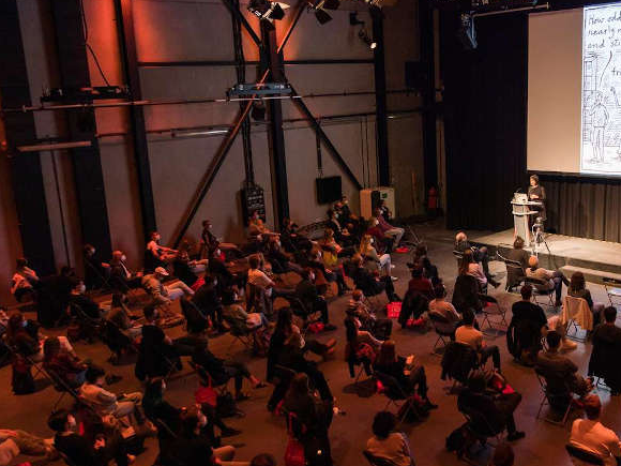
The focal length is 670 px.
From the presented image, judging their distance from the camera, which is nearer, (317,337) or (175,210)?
(317,337)

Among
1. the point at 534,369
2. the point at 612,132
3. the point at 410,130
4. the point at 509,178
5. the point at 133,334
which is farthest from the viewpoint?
the point at 410,130

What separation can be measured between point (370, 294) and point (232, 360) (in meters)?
2.36

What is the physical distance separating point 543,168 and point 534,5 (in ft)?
11.5

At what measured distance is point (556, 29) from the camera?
41.8 ft

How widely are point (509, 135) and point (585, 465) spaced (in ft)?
34.2

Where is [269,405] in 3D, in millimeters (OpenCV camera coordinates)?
(-421, 1812, 7156)

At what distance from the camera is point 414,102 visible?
680 inches

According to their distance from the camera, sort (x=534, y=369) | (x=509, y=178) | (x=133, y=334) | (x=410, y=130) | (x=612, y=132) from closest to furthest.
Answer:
(x=534, y=369) < (x=133, y=334) < (x=612, y=132) < (x=509, y=178) < (x=410, y=130)

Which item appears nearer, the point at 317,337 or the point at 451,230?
the point at 317,337

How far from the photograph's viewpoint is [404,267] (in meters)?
12.7

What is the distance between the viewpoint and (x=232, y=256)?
1282cm

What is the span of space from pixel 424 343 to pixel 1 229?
24.4ft

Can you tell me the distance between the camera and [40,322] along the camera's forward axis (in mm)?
10850

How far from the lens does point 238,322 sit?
8717 mm

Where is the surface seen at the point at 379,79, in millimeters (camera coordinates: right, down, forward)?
(1704, -3739, 16417)

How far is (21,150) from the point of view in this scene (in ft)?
38.3

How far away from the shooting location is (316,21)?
50.3 ft

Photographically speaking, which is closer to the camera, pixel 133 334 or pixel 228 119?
pixel 133 334

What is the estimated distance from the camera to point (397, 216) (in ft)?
56.2

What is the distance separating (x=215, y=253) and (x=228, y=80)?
4546 millimetres

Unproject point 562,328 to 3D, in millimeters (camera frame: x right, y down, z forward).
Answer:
(3065, 1159, 7924)

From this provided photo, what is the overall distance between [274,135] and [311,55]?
6.95 feet
